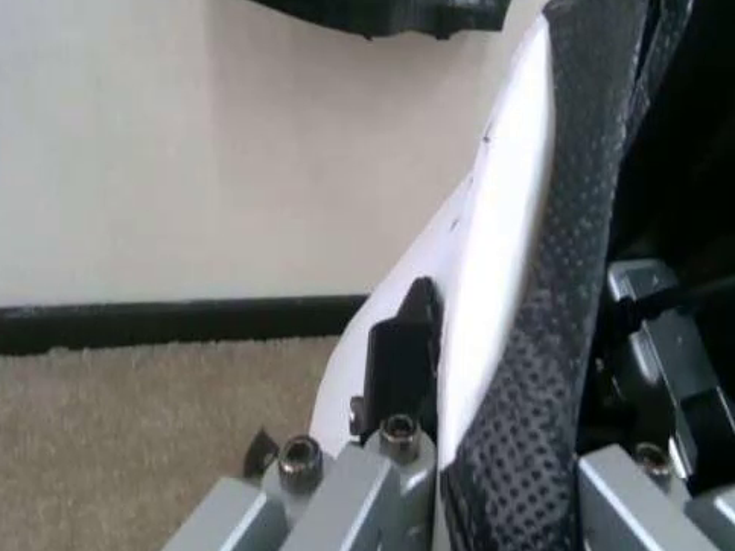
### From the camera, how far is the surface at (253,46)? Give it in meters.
Close to 0.469 m.

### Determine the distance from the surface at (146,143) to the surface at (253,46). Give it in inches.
It's about 5.0 in.

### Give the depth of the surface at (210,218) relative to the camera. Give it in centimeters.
Around 55.2 cm.

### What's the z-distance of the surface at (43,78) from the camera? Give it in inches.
About 17.4 in.

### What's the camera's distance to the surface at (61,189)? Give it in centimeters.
Roughly 49.4 cm from the viewpoint.

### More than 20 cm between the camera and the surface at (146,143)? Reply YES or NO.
YES

